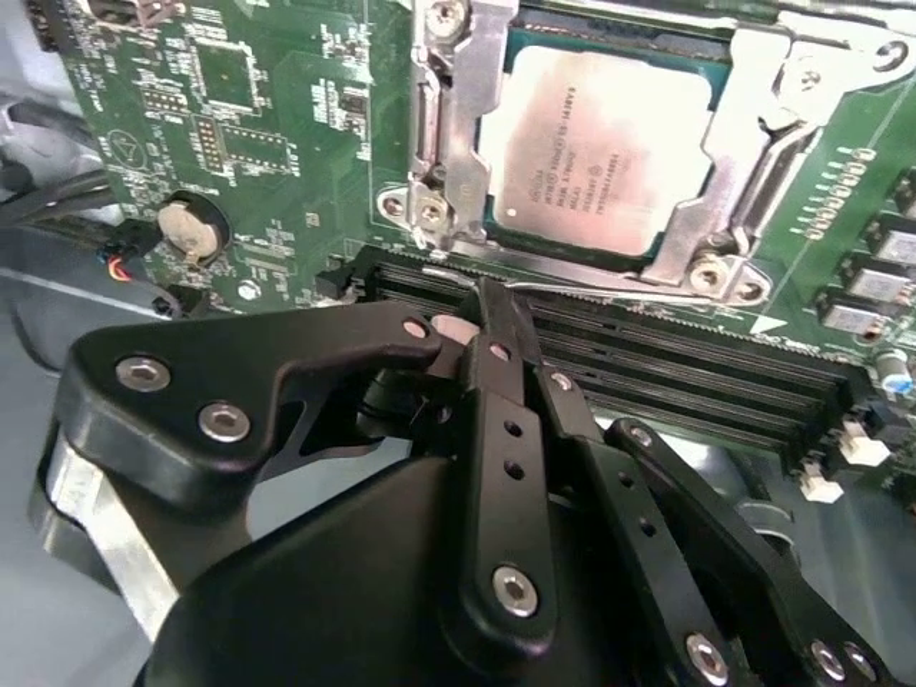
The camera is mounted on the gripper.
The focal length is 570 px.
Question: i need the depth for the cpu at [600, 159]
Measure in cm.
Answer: 12.3 cm

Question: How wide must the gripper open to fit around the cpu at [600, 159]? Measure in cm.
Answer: 4.4 cm

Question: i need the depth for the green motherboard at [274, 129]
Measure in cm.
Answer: 15.1 cm

